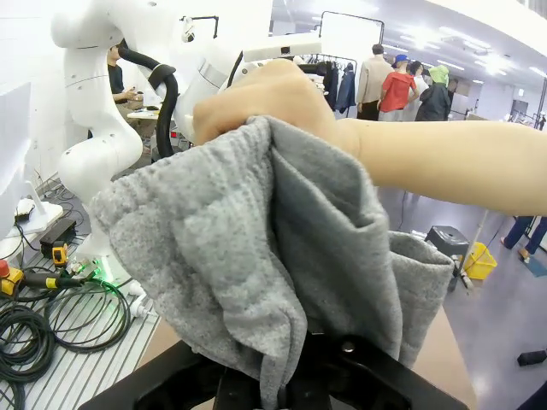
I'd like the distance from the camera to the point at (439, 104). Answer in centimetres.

The depth is 325.3 centimetres.

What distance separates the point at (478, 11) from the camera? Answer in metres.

I'd estimate 2.583 metres.

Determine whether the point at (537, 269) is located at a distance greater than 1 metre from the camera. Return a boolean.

true

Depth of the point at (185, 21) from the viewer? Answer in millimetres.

Around 2149 millimetres.

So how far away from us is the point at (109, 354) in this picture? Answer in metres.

The camera is 0.567 metres from the point at (109, 354).

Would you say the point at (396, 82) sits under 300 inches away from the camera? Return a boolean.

true

